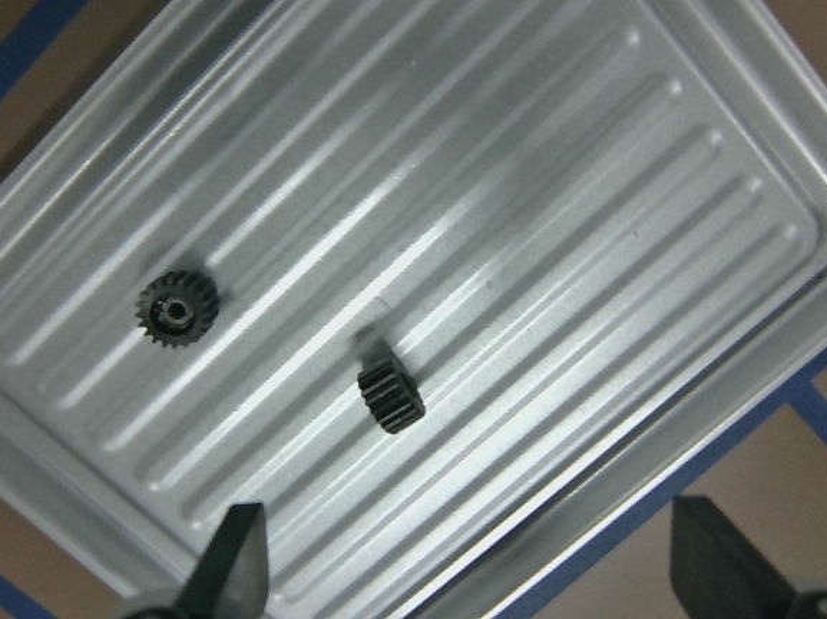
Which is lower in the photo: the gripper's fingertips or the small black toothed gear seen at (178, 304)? the gripper's fingertips
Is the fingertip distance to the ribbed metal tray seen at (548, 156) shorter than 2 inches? no
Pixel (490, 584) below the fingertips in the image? yes
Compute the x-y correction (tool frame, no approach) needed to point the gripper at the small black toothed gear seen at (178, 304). left: 3.2 inches and up: 1.8 inches
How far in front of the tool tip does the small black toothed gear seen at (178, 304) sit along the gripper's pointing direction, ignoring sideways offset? 1.6 inches
